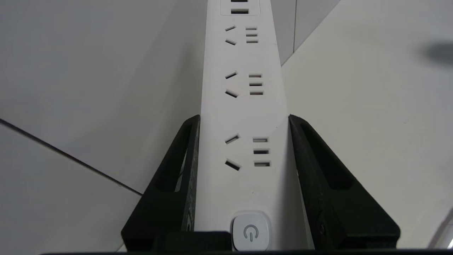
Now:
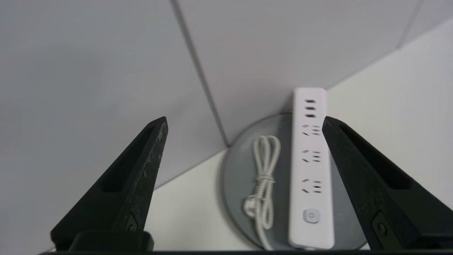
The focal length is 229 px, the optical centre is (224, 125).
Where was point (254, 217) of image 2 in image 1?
out of view
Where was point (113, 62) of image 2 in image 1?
out of view
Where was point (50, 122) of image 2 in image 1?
out of view
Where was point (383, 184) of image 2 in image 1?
on the gripper
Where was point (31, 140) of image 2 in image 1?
out of view
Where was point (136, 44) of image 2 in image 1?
out of view
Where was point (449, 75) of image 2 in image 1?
[346, 74]
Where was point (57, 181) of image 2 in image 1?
out of view
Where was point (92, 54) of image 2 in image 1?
out of view
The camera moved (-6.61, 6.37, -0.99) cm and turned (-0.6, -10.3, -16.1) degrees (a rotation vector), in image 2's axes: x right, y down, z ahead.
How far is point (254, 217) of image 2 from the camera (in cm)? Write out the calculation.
Same point in image 1: out of view, so can't triangulate
Estimated depth: about 32.1 cm
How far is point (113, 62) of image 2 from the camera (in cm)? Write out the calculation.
Same point in image 1: out of view, so can't triangulate
Estimated depth: about 20.6 cm
